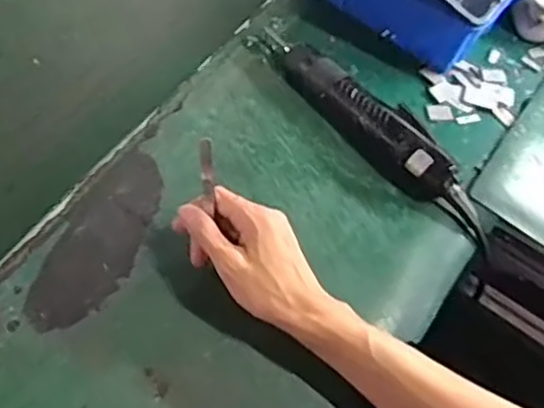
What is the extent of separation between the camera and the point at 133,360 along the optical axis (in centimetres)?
53.0

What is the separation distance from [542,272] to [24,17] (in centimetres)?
56.8

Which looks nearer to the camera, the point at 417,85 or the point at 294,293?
the point at 294,293

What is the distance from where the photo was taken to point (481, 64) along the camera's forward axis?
2.410 feet

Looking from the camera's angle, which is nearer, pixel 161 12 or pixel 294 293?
pixel 294 293

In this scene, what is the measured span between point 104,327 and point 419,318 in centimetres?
25.8

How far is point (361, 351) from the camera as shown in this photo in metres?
0.505

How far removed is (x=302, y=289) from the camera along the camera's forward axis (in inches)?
20.64

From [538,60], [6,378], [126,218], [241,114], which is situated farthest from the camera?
[538,60]

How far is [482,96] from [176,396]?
42.3 cm

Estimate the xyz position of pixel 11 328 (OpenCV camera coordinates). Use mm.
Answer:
(-205, 98, 521)

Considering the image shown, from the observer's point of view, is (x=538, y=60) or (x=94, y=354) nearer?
(x=94, y=354)

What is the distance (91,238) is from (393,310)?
0.260m

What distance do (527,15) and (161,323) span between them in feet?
1.642

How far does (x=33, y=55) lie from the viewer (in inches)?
26.31

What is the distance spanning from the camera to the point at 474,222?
62.9 centimetres

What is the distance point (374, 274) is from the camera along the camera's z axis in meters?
0.604

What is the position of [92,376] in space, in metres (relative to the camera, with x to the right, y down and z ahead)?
(-0.138, 0.131, 0.519)

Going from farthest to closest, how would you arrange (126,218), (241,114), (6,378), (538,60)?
(538,60) > (241,114) > (126,218) > (6,378)

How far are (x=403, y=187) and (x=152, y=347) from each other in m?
0.268

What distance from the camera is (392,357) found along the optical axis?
0.503 m

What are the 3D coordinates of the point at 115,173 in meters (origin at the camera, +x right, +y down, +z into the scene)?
(-0.143, -0.027, 0.601)

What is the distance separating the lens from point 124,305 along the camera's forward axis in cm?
54.6
